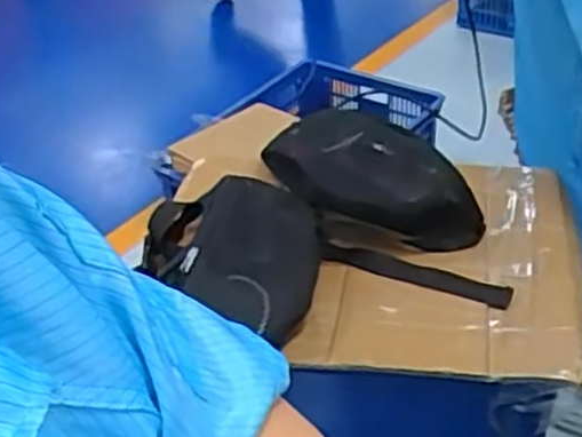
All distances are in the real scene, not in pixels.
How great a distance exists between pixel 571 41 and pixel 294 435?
2.176 feet

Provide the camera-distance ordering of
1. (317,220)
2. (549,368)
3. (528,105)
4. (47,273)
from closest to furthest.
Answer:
(47,273)
(549,368)
(317,220)
(528,105)

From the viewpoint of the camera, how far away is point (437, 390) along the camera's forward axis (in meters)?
0.74

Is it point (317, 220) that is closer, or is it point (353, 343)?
point (353, 343)

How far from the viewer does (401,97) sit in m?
1.90

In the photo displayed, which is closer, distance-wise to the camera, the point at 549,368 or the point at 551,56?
the point at 549,368

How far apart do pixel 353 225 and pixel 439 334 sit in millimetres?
180

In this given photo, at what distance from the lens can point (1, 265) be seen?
0.26 metres

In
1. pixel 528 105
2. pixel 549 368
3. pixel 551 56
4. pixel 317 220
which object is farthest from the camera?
pixel 528 105

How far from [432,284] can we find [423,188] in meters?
0.11

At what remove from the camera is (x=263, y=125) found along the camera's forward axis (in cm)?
183.8

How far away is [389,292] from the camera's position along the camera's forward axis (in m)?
0.81

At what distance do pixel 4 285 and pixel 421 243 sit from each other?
0.65 m

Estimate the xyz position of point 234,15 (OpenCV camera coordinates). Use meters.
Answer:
(-0.197, -0.714, 2.865)

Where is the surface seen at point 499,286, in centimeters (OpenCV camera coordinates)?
(20.5, 6.7, 80.6)

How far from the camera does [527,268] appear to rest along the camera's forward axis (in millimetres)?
818

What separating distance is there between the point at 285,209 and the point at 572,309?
31.2 cm

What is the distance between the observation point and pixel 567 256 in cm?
83.5

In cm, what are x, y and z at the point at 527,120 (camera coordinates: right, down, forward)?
(31.6, -13.0, 109.0)

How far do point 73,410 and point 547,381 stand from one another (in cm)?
53.1

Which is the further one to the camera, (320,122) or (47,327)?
(320,122)

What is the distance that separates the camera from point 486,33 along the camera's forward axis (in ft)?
8.54

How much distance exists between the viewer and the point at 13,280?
10.35 inches
